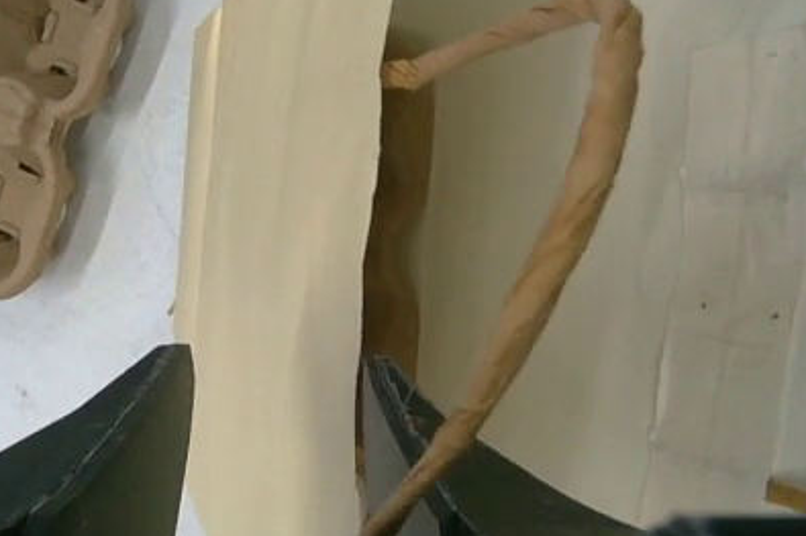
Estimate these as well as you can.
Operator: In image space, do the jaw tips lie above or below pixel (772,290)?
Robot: below
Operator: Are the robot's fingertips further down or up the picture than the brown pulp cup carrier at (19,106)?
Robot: down
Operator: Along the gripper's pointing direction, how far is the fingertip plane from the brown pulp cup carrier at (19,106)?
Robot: 28 centimetres
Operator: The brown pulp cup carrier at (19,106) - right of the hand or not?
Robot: no
